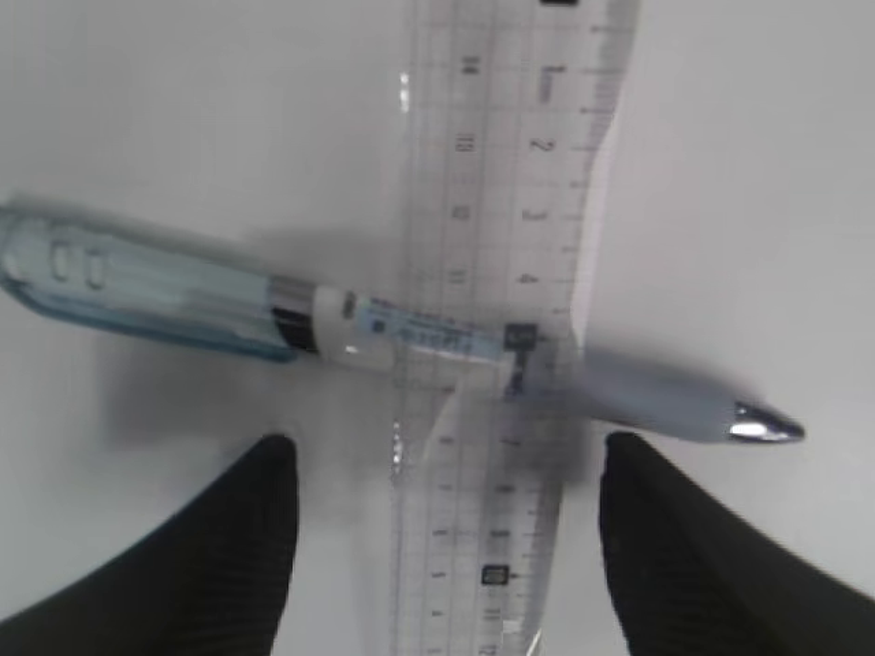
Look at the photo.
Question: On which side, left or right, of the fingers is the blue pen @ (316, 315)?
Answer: left

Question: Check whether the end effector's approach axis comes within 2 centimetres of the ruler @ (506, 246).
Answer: Nope.

